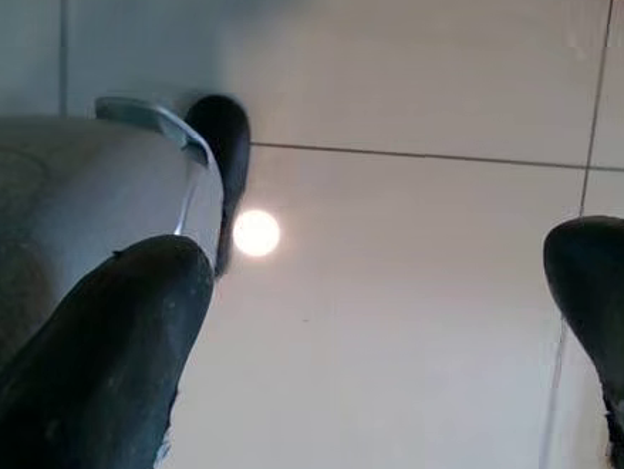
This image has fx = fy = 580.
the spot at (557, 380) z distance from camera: 66.3 centimeters
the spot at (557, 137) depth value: 60.1 centimeters
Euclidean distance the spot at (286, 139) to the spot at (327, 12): 13.5 centimeters
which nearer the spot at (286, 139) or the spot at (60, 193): The spot at (60, 193)
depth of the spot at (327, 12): 56.1 centimeters
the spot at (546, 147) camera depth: 60.1 centimeters
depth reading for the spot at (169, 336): 8.4 centimeters
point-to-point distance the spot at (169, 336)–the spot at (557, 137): 60.3 centimeters
